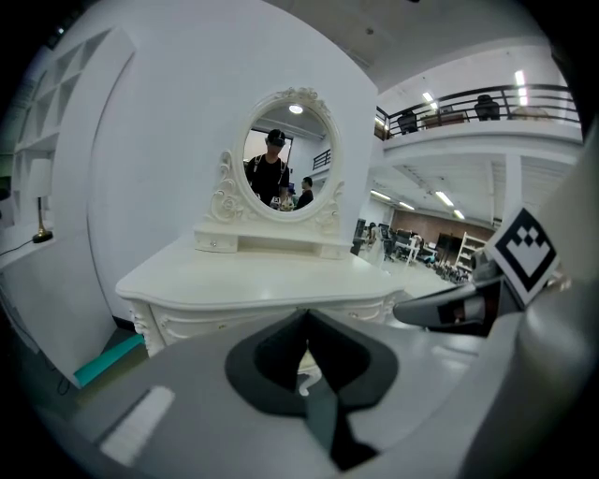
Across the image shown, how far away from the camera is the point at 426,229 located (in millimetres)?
4778

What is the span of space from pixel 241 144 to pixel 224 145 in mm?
82

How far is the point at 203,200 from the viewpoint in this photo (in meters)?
0.55

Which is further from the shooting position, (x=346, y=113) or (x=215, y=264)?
(x=346, y=113)

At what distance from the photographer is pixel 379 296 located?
45.9 centimetres

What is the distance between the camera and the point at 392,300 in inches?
22.46

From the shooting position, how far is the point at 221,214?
0.57m

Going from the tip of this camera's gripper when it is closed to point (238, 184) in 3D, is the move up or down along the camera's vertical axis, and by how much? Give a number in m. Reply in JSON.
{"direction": "up", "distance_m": 0.296}

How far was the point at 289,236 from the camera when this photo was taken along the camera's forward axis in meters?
0.64

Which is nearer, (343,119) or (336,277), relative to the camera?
(336,277)

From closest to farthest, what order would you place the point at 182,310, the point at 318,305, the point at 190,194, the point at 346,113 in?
the point at 182,310
the point at 318,305
the point at 190,194
the point at 346,113

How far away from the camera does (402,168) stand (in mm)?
2844

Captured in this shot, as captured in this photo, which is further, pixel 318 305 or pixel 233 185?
pixel 233 185

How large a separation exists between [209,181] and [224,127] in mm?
257

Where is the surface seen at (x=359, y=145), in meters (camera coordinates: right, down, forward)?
(0.340, -0.578, 0.735)

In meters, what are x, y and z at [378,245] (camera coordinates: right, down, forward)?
(2.086, 0.156, 3.689)

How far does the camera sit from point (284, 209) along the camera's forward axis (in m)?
0.69

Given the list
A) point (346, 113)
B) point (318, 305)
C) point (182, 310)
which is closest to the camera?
point (182, 310)

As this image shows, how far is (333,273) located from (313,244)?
0.21 m

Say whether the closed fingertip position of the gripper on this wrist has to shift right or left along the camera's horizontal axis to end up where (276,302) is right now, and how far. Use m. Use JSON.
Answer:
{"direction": "left", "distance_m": 0.077}

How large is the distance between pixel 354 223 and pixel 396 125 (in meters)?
3.45

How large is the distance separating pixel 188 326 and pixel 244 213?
0.49 metres

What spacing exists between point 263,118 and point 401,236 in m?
5.75

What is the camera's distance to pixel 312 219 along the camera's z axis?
737 mm

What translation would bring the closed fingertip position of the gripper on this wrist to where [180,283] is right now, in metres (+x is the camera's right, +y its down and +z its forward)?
(-0.324, 0.059, 0.174)

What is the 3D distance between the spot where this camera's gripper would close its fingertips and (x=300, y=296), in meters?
0.27

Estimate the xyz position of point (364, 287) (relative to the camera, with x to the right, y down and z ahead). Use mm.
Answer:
(216, 171, 468)
